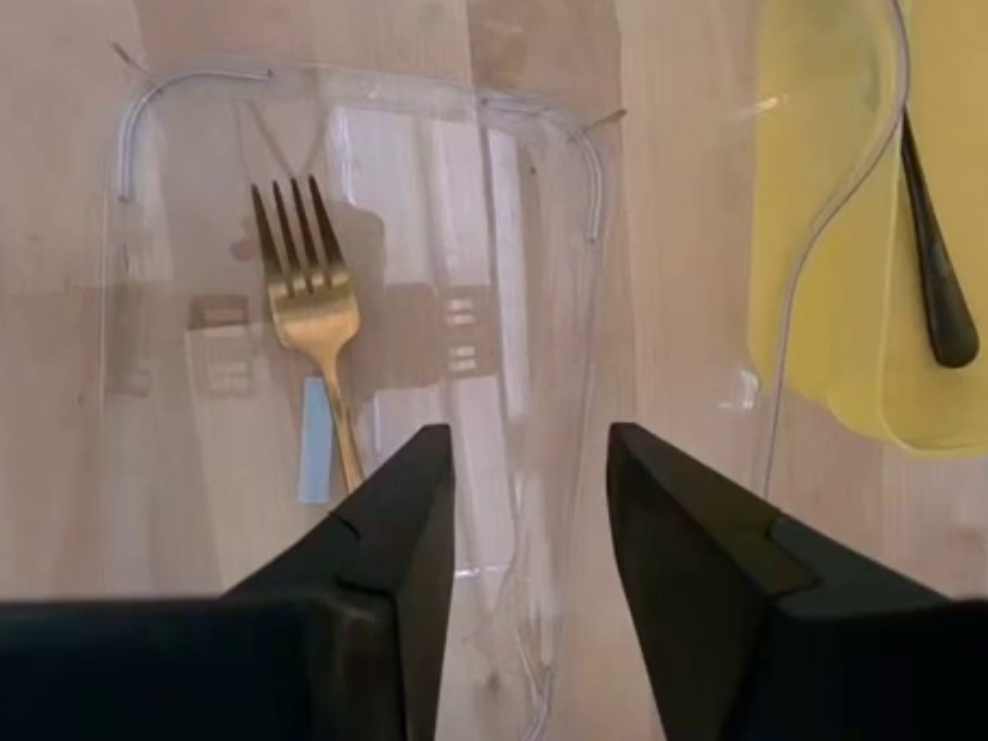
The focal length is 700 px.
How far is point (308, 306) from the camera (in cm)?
20.3
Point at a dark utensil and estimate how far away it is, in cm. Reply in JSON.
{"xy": [954, 341], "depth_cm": 25.0}
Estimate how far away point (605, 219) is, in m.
0.22
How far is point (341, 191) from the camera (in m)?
0.21
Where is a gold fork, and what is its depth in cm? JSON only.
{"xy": [315, 308], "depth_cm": 20.3}
